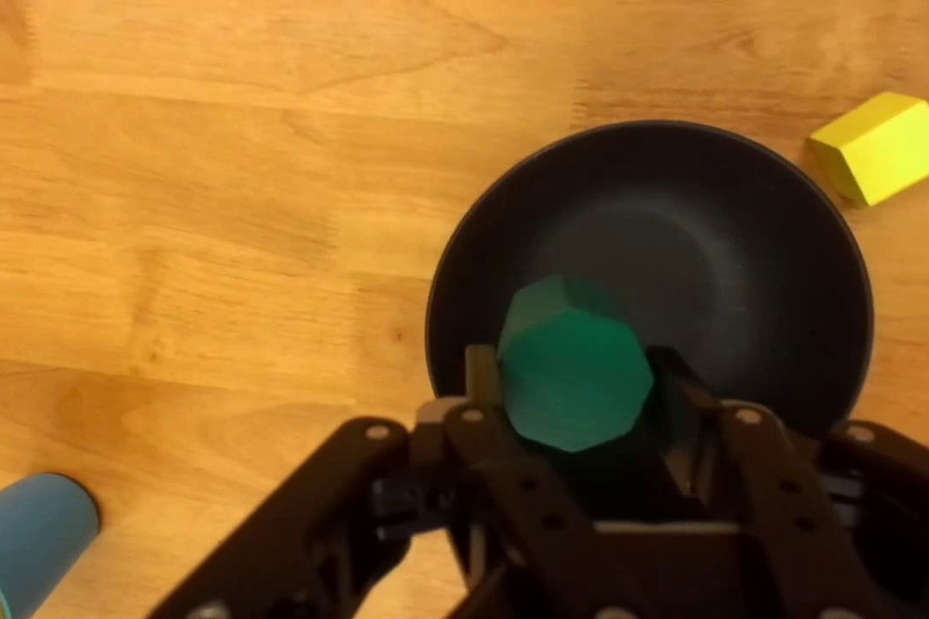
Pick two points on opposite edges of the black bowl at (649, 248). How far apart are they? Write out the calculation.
Actual size ≈ 15.8 cm
Opposite edges: (446, 246), (871, 292)
Apparent size = sqrt((871 - 446)^2 + (292 - 246)^2) = 427 px
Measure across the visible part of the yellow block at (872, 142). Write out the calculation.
Actual size ≈ 4.1 cm
Opposite edges: (854, 108), (899, 192)
Apparent size = sqrt((899 - 854)^2 + (192 - 108)^2) = 95 px
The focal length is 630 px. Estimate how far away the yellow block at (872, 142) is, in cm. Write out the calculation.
Depth = focal length * actual size / apparent size = 630 * 4.1 / 95 = 27.2 cm
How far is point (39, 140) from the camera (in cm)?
33.2
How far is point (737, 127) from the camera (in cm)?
28.4
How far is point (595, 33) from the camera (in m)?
0.281
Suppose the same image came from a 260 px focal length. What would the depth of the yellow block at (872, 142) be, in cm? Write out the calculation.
Depth = focal length * actual size / apparent size = 260 * 4.1 / 95 = 11.2 cm
